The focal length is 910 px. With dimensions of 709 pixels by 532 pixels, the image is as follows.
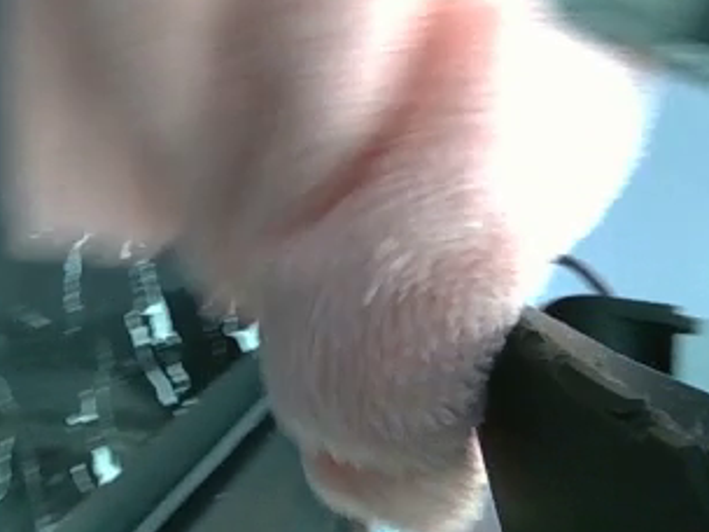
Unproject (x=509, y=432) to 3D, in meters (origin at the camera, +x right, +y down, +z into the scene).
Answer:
(0.021, 0.023, 0.134)

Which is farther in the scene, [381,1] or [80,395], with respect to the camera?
[80,395]

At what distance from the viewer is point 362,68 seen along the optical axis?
4.31 inches

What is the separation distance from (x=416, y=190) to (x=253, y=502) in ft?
0.994

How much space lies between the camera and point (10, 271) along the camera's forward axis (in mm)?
261

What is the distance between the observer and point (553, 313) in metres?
0.488

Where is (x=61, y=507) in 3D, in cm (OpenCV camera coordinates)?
(-9.3, 7.7, 28.4)

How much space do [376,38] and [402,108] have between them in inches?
0.43

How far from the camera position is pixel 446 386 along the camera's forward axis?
5.08 inches

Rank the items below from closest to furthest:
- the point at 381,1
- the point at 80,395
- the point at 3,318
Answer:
the point at 381,1 → the point at 3,318 → the point at 80,395

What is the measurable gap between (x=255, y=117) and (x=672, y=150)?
69.2 centimetres

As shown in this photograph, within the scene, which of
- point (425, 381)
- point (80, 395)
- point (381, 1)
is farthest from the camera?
point (80, 395)

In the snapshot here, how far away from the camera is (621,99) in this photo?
0.499ft

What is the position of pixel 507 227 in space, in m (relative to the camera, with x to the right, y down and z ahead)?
(0.019, -0.005, 0.119)

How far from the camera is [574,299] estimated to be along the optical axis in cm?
49.3

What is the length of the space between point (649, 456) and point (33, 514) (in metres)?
0.226

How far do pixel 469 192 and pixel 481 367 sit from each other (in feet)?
0.088

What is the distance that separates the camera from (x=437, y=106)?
0.116 m

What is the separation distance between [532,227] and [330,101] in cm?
3.2

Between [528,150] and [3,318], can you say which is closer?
[528,150]

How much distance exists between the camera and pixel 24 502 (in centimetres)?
26.8

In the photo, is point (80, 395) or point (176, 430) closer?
point (80, 395)

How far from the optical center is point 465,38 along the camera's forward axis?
0.371 ft
